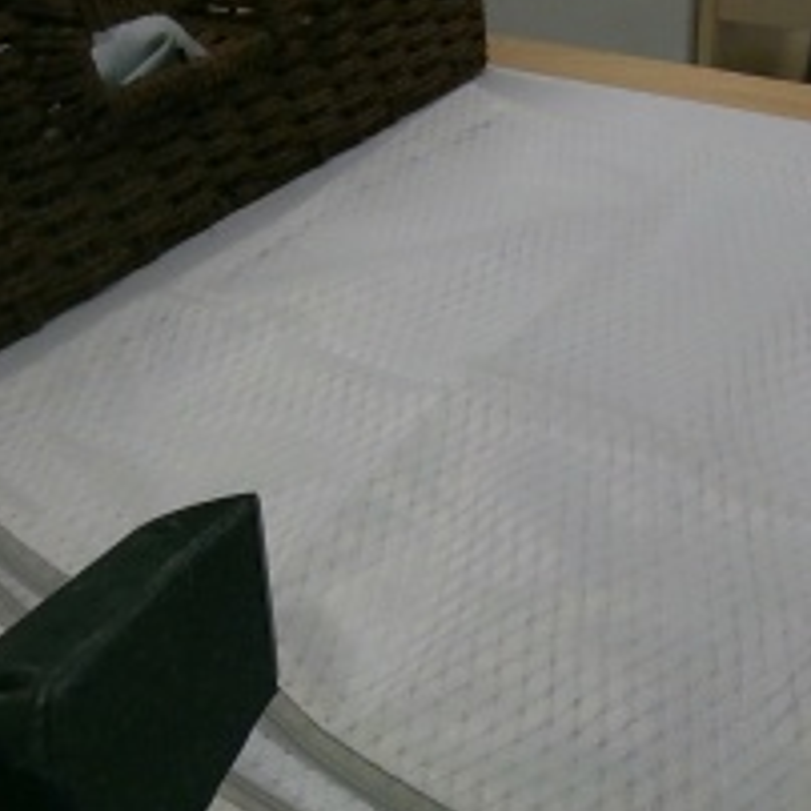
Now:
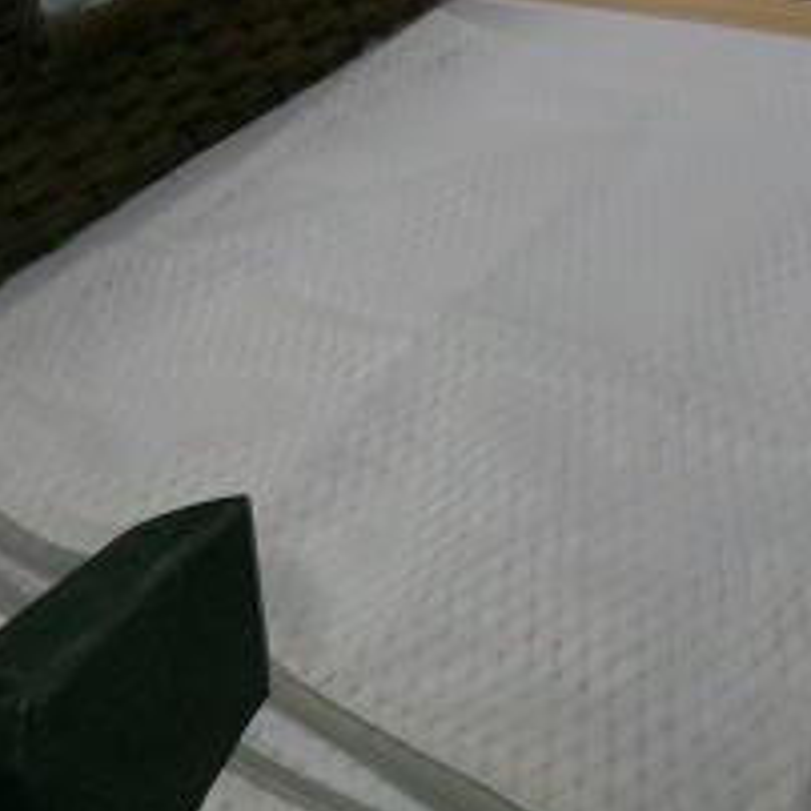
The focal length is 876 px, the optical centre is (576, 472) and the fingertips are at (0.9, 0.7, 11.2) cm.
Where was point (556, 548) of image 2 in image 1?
[577, 607]
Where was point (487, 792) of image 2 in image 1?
out of view
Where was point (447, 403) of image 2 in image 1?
[473, 461]
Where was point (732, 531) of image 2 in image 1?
[749, 597]
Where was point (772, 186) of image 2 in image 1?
[789, 264]
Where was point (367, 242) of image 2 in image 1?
[397, 303]
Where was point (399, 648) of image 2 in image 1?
[421, 700]
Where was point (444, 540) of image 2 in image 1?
[467, 595]
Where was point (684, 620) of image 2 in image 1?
[701, 682]
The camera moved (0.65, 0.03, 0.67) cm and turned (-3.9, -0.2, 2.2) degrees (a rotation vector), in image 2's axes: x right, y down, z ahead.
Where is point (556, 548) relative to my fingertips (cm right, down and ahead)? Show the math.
In image 1: (577, 607)
Lens distortion: small
With the camera's turn undone = (577, 607) rotated by (3.9, 0.2, -2.2) degrees = (584, 546)
Shift in x = 584 - 556 = 28 px
Pixels from centre = 584 - 576 = 8 px
Depth = (focal length * move right - pixels from centre * move ahead) / shift = (876 * 0.65 - 8 * 0.67) / 28 = (569.4 - 5.36) / 28 = 564.04 / 28 = 20.1 cm
Right of the camera = (x - centre x) * depth / focal length = (556 - 576) * 20.1 / 876 = -0.5 cm
Down from the camera = (y - centre y) * depth / focal length = (548 - 472) * 20.1 / 876 = 1.7 cm
From the fingertips = (right, down, depth) - fingertips = (-0.5, 1.7, 20.1) - (0.9, 0.7, 11.2) = (-1.4, 1.0, 8.9) cm
Would closing now pinch that exact spot? no
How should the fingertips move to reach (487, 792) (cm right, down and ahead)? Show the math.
In image 1: out of view, so can't triangulate
Depth: about 16.7 cm
Right of the camera = (x - centre x) * depth / focal length = (487 - 576) * 16.7 / 876 = -1.7 cm
Down from the camera = (y - centre y) * depth / focal length = (792 - 472) * 16.7 / 876 = 6.1 cm
From the fingertips = (right, down, depth) - fingertips = (-1.7, 6.1, 16.7) - (0.9, 0.7, 11.2) = (-2.6, 5.4, 5.5) cm
Would closing now pinch that exact spot? no
